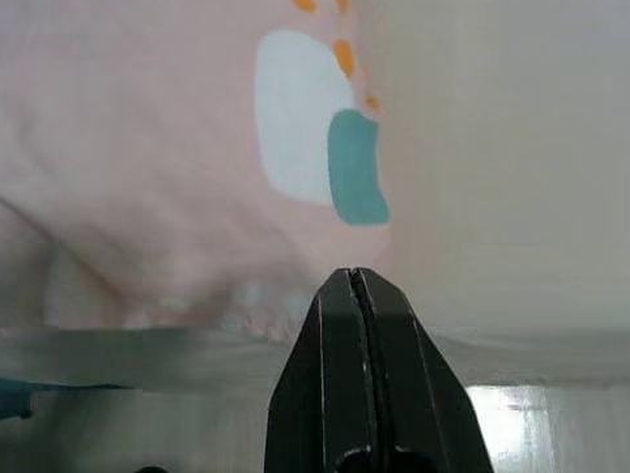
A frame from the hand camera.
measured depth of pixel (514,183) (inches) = 11.0
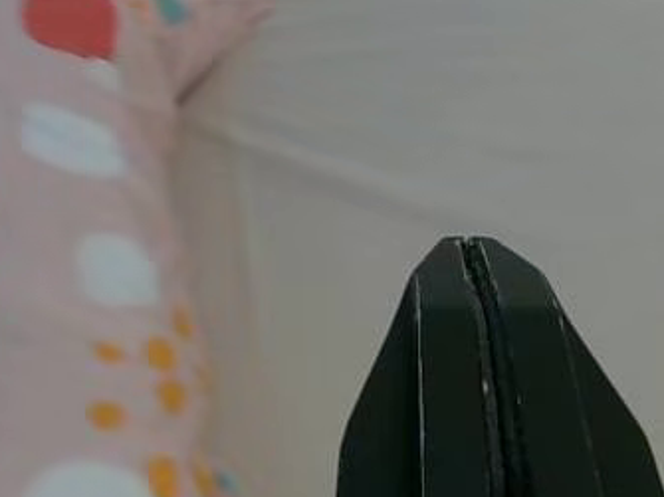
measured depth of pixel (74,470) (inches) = 11.4
